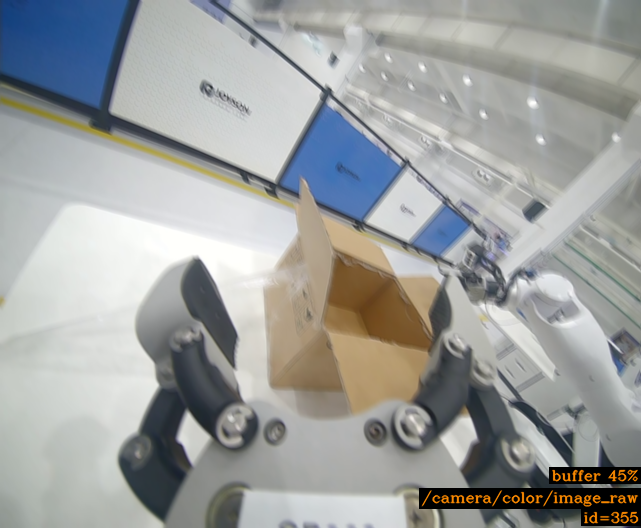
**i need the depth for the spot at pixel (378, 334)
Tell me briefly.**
Roughly 0.60 m.

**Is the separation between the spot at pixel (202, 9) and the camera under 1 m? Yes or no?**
No

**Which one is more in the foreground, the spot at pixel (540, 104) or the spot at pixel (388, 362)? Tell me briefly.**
The spot at pixel (388, 362), it seems.

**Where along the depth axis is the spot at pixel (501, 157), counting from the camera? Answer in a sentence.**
The spot at pixel (501, 157) sits about 5.73 m away.

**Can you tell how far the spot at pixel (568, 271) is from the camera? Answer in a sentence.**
It's about 4.87 m away.

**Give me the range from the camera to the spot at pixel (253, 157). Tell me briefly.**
Approximately 2.26 m.

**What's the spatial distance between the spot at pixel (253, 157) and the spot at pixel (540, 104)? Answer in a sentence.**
I get 6.12 m.

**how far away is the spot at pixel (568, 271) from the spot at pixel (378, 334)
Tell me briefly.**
About 6.67 m apart.

